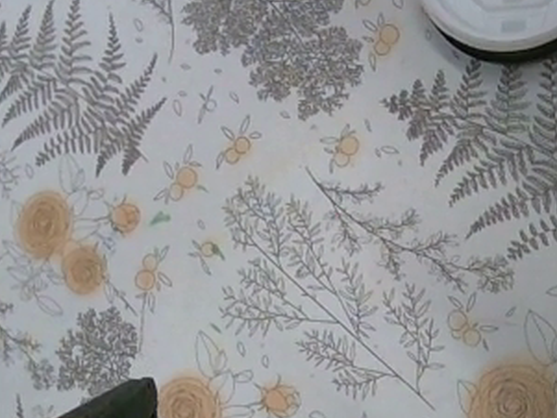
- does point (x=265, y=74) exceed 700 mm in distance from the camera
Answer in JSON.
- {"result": false}
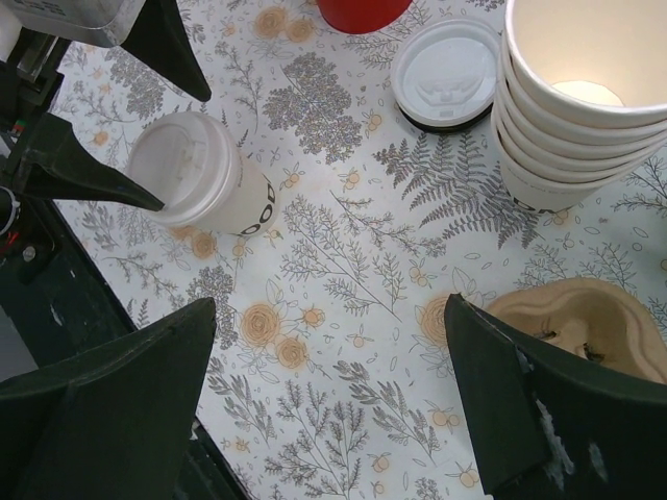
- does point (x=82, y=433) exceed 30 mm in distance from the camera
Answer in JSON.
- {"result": true}
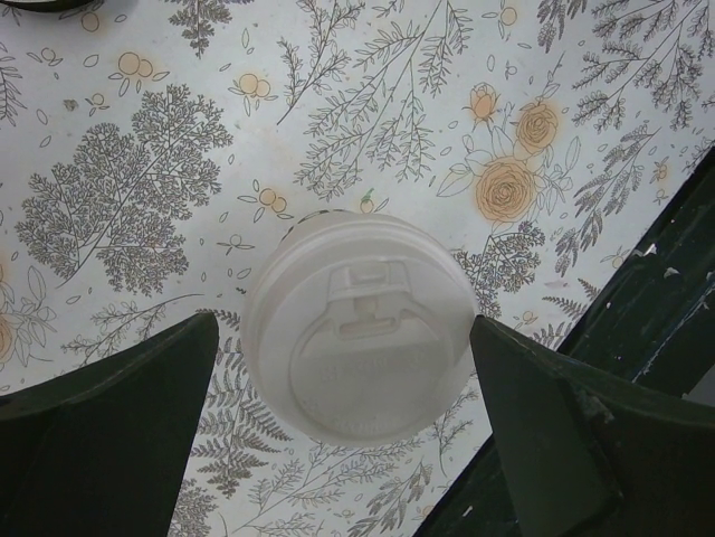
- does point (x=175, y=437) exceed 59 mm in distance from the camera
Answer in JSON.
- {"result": true}
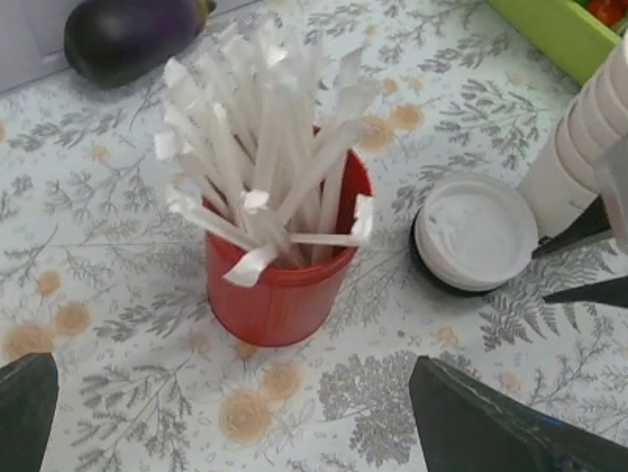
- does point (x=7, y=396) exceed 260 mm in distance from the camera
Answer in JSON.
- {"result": false}
